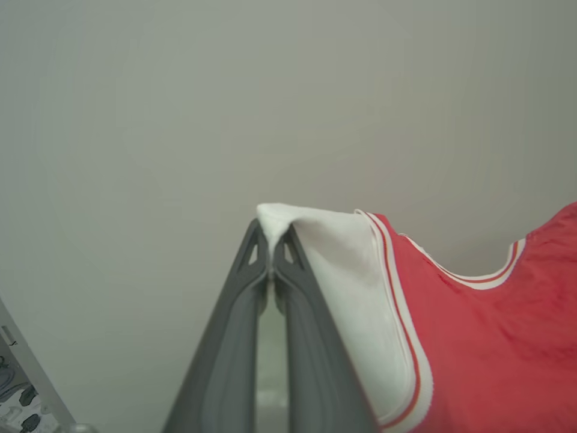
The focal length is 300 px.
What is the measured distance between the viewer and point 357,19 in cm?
30.1

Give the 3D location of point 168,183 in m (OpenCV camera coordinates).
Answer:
(-0.139, -0.039, 0.325)

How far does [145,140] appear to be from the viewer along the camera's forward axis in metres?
0.304

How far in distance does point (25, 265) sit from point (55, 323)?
92 mm

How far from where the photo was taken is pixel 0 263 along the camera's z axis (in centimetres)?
32.0

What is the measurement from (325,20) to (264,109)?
10.7cm

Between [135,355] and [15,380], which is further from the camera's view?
[15,380]

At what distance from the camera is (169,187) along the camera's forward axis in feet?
1.073

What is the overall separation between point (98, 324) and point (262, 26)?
42.0 centimetres

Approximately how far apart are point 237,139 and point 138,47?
0.135 metres

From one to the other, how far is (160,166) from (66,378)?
0.356 meters

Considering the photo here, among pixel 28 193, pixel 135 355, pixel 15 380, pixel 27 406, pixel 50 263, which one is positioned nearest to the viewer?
pixel 28 193

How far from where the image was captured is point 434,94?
334 millimetres

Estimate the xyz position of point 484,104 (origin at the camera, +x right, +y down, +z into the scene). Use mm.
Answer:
(231, -132, 360)

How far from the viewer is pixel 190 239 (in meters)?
0.354

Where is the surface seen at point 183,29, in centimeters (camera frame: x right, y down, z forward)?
(-10.5, -18.7, 27.4)

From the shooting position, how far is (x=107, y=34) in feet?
0.858

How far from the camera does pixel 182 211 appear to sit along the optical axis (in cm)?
34.0

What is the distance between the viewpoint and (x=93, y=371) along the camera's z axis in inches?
15.69

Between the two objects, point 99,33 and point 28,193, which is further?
point 28,193

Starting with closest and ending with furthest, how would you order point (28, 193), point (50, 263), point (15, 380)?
point (28, 193), point (50, 263), point (15, 380)

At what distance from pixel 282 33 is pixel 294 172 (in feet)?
0.480

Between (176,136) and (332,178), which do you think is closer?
(176,136)
